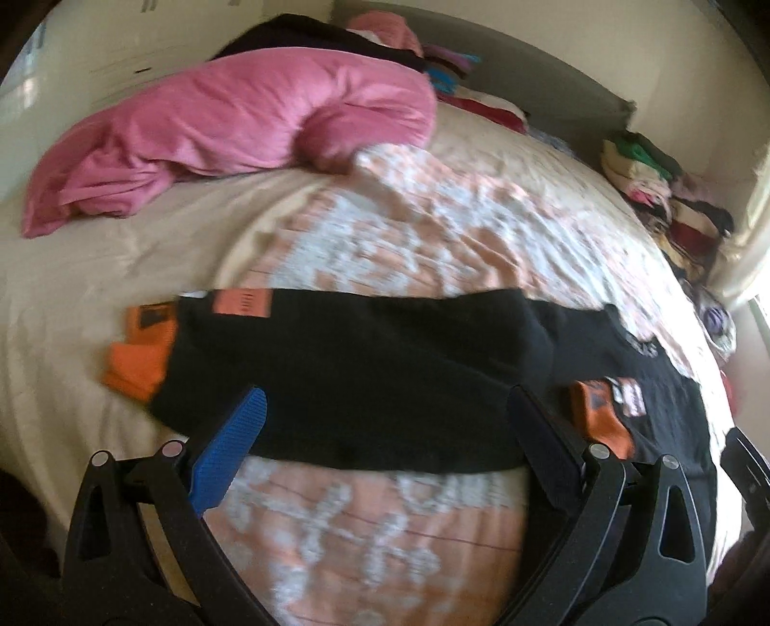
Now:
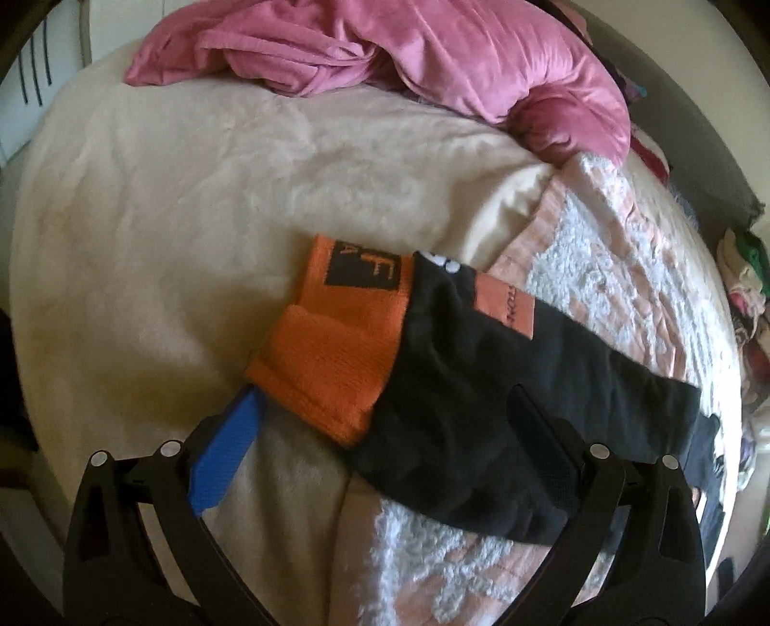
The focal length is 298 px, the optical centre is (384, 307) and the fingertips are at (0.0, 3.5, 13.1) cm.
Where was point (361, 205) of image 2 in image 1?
[161, 279]
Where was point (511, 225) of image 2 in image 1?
[260, 246]
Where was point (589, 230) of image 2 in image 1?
[361, 213]
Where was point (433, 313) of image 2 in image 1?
[190, 324]
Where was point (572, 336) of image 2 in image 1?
[311, 302]
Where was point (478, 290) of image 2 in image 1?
[216, 301]
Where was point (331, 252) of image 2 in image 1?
[140, 312]
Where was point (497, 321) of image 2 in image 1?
[232, 315]
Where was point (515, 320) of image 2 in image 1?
[250, 309]
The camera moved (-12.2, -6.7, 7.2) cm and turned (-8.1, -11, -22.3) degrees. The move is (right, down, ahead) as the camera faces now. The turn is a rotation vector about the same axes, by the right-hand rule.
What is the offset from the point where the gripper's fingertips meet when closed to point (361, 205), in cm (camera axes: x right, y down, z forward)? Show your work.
Match in image 1: (161, 279)
Lens distortion: too large to triangulate
Depth by eye ≈ 17.2 cm
Right of the camera ≈ -1.4 cm
Down from the camera ≈ -6.2 cm
From the fingertips = (right, down, depth) − fingertips = (-1.4, -6.2, 17.2) − (0.0, 3.5, 13.1) = (-1.4, -9.7, 4.1) cm
Would the fingertips close on that exact spot? no
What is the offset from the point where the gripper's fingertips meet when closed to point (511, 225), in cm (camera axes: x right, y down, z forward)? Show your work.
Match in image 1: (260, 246)
Lens distortion: too large to triangulate
Depth by eye ≈ 19.7 cm
Right of the camera ≈ 9.3 cm
Down from the camera ≈ -6.0 cm
From the fingertips = (right, down, depth) − fingertips = (9.3, -6.0, 19.7) − (0.0, 3.5, 13.1) = (9.3, -9.5, 6.6) cm
Would the fingertips close on that exact spot? no
